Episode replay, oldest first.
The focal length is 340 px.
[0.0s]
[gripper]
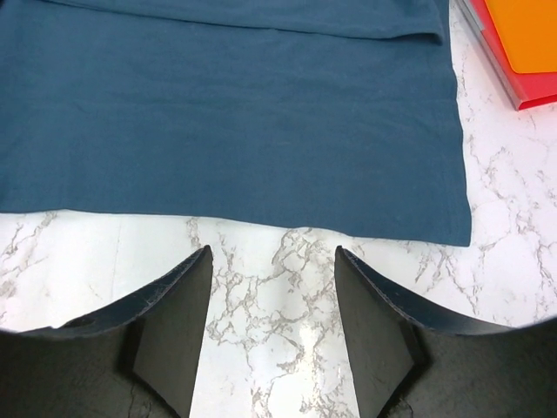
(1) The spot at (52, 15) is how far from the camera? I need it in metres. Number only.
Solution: 0.326
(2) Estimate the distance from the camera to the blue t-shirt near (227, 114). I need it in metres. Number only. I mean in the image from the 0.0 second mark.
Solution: 0.310
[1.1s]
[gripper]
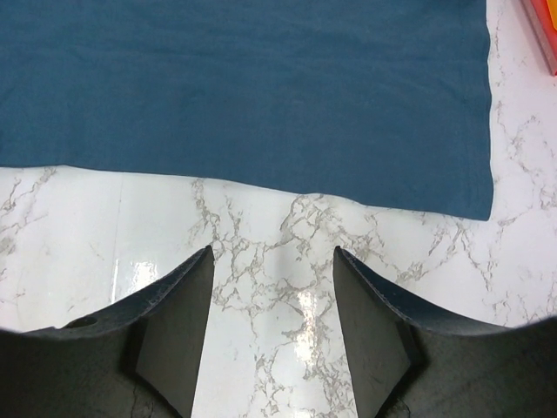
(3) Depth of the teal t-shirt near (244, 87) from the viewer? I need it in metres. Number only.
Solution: 0.282
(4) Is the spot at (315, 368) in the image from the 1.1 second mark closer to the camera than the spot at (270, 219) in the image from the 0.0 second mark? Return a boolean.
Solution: True
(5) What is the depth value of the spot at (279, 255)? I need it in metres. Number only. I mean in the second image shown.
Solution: 0.260
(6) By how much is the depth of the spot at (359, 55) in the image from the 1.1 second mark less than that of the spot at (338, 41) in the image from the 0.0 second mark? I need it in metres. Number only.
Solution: 0.046
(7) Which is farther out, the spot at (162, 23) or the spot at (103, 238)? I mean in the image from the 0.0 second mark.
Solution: spot at (162, 23)
